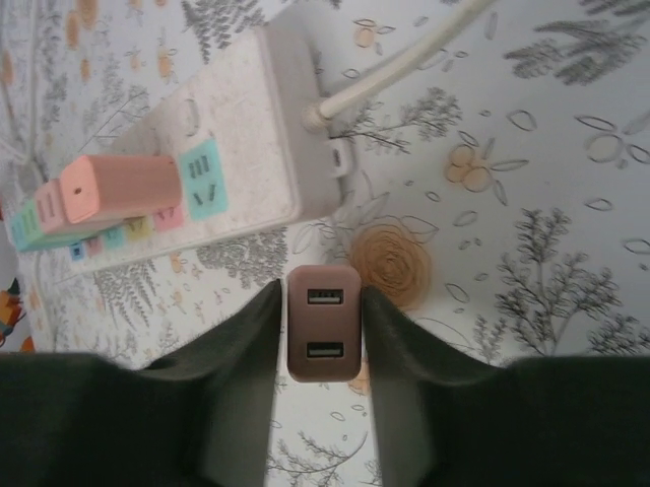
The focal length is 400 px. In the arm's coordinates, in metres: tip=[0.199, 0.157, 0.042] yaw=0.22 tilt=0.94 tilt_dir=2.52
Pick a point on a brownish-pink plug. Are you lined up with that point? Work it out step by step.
Brownish-pink plug: at (323, 322)
Going straight down, the gripper lands at: (373, 274)
Offset right in the image ≈ 0.012 m, ignoring height (the point only appears left of the landing spot because of the viewpoint)
Offset up in the image ≈ -0.004 m
Image right, in the arm's axes = (cos(yaw), sin(yaw)) = (cos(0.22), sin(0.22)) = (0.976, 0.218)
Image up, in the arm's axes = (-sin(yaw), cos(yaw)) = (-0.218, 0.976)
Move = offset right × image right + offset up × image up = 0.012 × (0.976, 0.218) + (-0.004) × (-0.218, 0.976) = (0.013, -0.001) m
Target = tip + move = (0.199, 0.157) + (0.013, -0.001) = (0.212, 0.156) m
Distance to move = √(0.013² + (-0.001)²) = 0.013 m
Lined up (within 0.02 m)? 0.013 < 0.02, so yes
